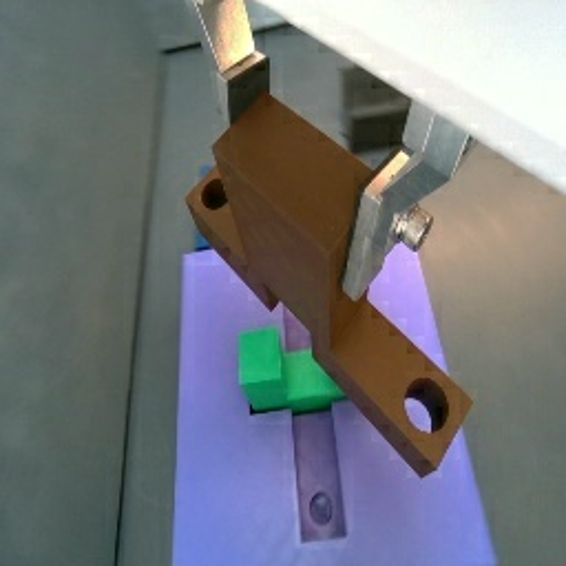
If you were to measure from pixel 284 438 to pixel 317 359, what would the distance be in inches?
3.34

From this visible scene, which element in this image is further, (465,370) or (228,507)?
(465,370)

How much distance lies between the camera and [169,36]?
57.4 centimetres

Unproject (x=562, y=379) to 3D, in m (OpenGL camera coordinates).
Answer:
(0.269, -0.066, -0.322)

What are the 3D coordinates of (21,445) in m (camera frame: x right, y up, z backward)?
(-0.212, -0.100, -0.285)

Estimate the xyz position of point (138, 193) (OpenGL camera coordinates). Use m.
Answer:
(-0.181, 0.090, -0.451)

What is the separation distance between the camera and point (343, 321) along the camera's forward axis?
0.188 metres

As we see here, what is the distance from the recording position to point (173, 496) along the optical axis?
1.068 feet

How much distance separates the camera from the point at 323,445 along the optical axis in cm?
29.7

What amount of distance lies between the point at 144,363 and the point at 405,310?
274 mm

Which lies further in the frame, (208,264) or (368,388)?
(208,264)

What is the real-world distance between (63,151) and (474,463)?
0.489 metres

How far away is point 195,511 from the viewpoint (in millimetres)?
268

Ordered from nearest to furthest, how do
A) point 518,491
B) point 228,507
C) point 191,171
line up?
1. point 228,507
2. point 518,491
3. point 191,171

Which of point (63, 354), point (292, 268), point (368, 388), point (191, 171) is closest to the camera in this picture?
point (292, 268)

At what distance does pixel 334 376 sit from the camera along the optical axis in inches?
8.38

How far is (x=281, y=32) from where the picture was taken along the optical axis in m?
0.569

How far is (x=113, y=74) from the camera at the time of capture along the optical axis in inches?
19.03

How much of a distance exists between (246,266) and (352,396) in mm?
91

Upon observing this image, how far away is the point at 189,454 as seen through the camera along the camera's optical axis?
285mm

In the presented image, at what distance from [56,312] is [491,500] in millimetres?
419

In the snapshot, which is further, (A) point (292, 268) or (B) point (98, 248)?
(B) point (98, 248)

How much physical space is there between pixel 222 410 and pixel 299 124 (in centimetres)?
20.4
